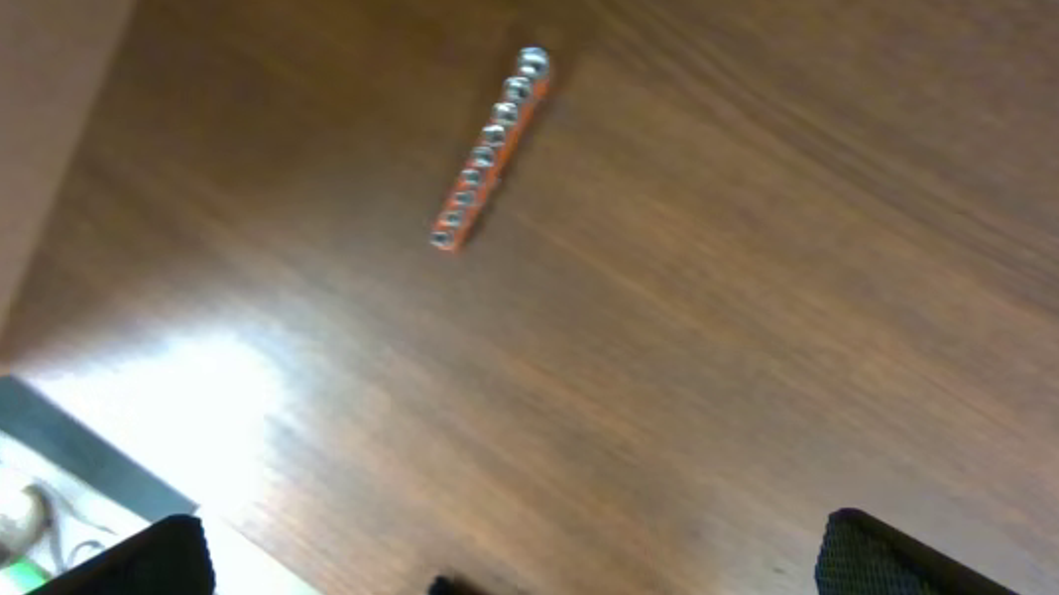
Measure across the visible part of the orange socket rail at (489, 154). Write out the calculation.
Real size ≈ 12.2 cm
Edges: (439, 249), (545, 51)
Size in the image = sqrt((545 - 439)^2 + (249 - 51)^2) = 225 px
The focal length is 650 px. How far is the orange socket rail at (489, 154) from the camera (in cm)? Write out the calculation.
Distance from the camera = focal length * real size / size in the image = 650 * 12.2 / 225 = 35.2 cm
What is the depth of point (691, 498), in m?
0.375
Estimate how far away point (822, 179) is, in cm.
34.3
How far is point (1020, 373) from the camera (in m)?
0.336
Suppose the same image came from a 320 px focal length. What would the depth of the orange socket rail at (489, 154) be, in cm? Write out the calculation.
Distance from the camera = focal length * real size / size in the image = 320 * 12.2 / 225 = 17.4 cm
